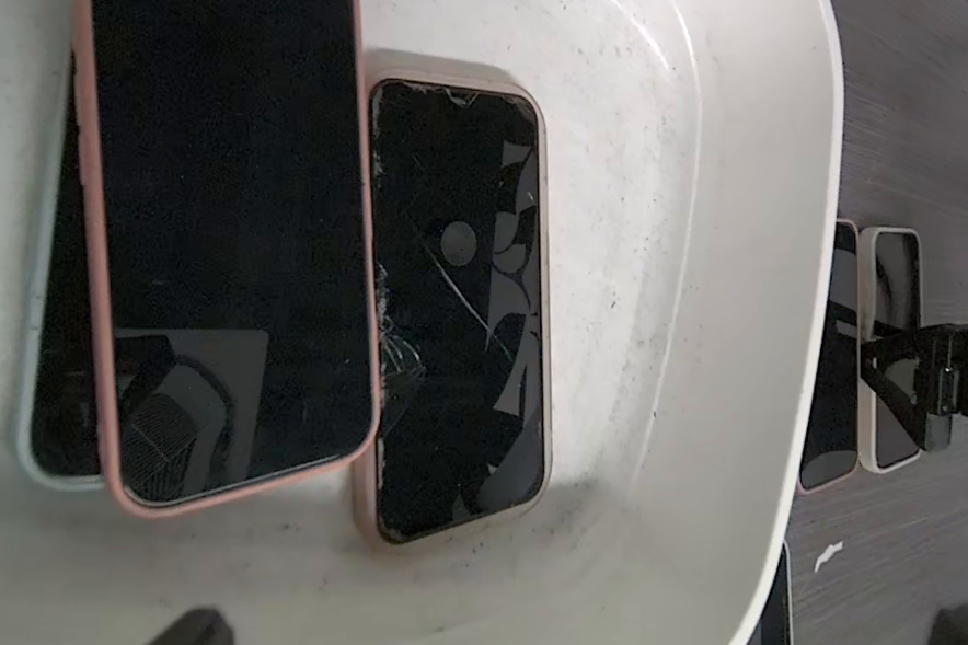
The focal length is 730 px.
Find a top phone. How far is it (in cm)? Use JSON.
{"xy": [219, 45], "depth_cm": 19.9}
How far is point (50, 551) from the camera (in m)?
0.187
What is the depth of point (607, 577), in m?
0.289
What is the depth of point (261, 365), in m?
0.204
